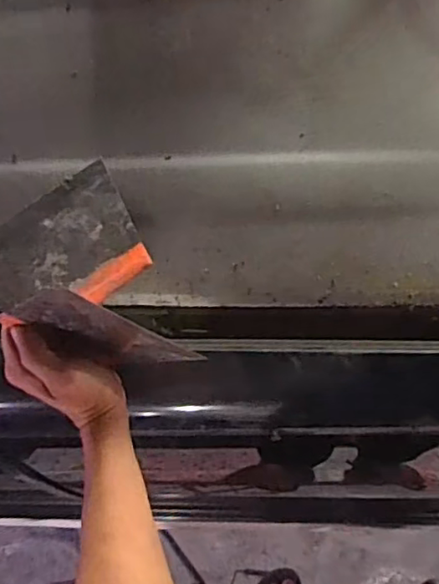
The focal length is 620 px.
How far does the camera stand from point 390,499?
1.348 m

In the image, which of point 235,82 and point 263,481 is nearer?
point 235,82

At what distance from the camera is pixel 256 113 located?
53.4 centimetres

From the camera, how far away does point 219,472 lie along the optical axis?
4.536 ft

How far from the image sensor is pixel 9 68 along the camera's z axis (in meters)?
0.556

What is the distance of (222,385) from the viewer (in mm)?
559

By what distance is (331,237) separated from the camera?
1.736ft

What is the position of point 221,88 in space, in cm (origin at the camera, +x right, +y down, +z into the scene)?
(0.1, -17.7, 54.0)

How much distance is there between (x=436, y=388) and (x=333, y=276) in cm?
13.5

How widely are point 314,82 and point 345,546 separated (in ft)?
6.582

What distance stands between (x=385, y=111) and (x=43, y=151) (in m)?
0.301

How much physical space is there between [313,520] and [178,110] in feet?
3.557

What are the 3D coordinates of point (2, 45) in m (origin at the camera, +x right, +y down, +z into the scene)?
(-0.197, -0.223, 0.556)

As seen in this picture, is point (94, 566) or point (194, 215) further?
point (194, 215)

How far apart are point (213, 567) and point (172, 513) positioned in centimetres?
92.1

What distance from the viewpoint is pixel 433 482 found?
1.340 m

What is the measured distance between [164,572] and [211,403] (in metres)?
0.166

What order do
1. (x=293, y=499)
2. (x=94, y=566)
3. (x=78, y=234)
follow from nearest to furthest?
(x=94, y=566), (x=78, y=234), (x=293, y=499)

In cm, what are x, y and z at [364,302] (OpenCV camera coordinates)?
(12.4, 0.9, 53.0)

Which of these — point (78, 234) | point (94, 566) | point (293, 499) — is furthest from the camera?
point (293, 499)

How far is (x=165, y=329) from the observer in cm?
55.4

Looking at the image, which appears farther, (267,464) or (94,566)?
(267,464)

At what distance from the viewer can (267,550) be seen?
85.90 inches
